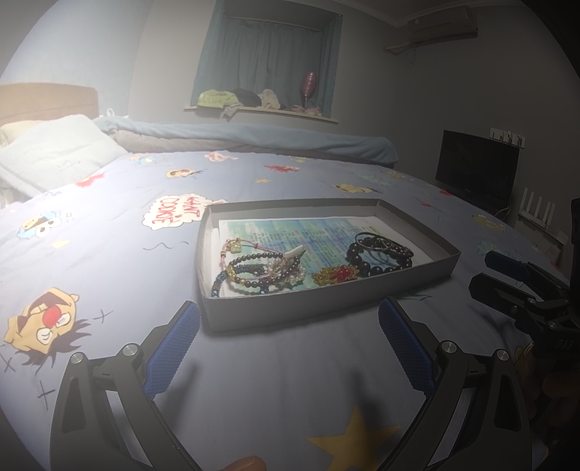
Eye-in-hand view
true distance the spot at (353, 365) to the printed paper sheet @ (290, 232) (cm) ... 20.4
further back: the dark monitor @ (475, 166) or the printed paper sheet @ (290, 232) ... dark monitor
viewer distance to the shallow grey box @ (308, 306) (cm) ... 16.3
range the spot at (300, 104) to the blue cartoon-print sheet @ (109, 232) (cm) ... 291.2
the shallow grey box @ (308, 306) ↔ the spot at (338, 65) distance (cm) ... 262.1
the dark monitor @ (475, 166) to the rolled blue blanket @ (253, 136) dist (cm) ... 148.6
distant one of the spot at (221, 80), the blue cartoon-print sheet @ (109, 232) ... spot at (221, 80)
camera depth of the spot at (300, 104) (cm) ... 253.8
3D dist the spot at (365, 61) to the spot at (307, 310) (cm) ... 280.7
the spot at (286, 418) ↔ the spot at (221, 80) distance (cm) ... 295.1
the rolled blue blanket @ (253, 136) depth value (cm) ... 105.6
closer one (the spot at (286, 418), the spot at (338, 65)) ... spot at (286, 418)
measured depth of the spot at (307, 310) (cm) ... 16.6
